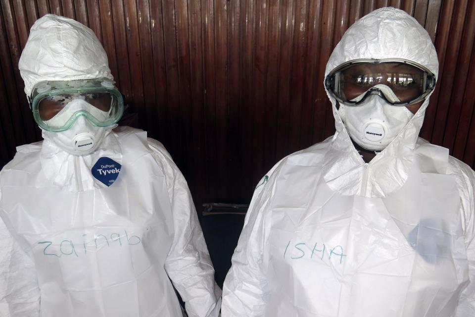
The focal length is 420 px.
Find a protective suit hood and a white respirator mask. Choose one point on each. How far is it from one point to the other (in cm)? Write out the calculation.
Protective suit hood: at (378, 44), depth: about 65.2 cm
White respirator mask: at (78, 131), depth: about 72.9 cm
Difference in the image plane: about 50.7 cm
Depth difference = 72.9 - 65.2 = 7.7 cm
Straight-line distance = sqrt(difference in the image plane^2 + depth difference^2) = sqrt(50.7^2 + 7.7^2) = 51.3 cm
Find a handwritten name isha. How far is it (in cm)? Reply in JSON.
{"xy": [313, 251], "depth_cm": 67.4}
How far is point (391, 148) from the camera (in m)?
0.68
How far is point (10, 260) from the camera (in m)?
0.74
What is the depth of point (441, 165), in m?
0.68
